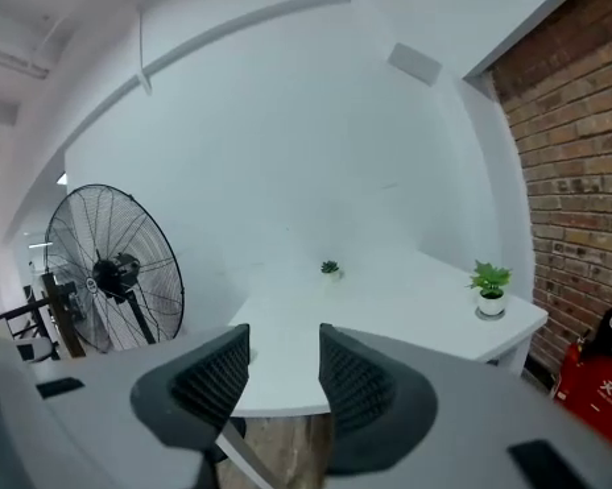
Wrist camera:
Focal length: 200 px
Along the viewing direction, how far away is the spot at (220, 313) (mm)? about 908 millimetres
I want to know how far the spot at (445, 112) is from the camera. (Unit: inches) about 26.6 inches
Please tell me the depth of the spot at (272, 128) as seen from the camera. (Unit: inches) about 30.0 inches
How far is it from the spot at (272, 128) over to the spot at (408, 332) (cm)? about 85.6 centimetres
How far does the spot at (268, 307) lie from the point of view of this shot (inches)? about 28.3 inches
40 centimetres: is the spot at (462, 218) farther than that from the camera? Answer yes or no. yes
